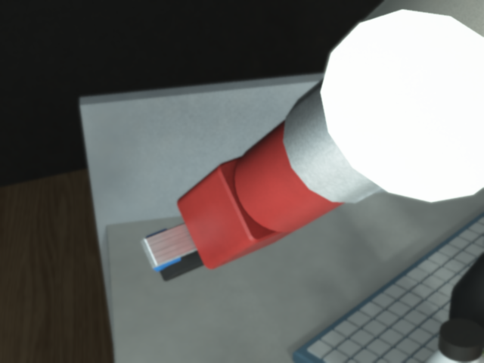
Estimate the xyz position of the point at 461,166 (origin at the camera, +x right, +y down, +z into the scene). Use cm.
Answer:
(6.6, -0.4, 26.1)

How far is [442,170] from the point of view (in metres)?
0.264

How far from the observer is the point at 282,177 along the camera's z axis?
0.342 m

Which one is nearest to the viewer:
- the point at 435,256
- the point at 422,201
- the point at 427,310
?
the point at 427,310

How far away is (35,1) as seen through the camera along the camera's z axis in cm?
260.4

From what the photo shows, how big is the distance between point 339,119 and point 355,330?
0.573m

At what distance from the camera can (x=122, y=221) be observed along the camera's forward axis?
40.12 inches

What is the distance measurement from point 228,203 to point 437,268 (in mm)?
567

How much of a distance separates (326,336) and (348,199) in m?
0.500

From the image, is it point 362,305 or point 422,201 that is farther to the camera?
point 422,201

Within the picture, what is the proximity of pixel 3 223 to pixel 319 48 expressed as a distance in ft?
4.024

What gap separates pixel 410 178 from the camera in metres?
0.271

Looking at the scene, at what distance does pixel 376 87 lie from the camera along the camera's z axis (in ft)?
0.857

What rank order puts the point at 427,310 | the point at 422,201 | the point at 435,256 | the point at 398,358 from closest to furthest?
1. the point at 398,358
2. the point at 427,310
3. the point at 435,256
4. the point at 422,201

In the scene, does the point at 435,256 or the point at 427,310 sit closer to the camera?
the point at 427,310

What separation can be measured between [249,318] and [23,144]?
2.083 metres

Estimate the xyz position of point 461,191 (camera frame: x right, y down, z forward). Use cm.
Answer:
(6.7, 0.3, 26.5)

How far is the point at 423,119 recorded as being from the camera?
0.259 m

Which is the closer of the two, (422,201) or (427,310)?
(427,310)

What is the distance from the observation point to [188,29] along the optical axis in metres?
2.835

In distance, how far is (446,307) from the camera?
2.765 ft

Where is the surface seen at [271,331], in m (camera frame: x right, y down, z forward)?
(0.029, 0.145, 0.846)

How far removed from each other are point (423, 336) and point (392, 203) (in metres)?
0.260
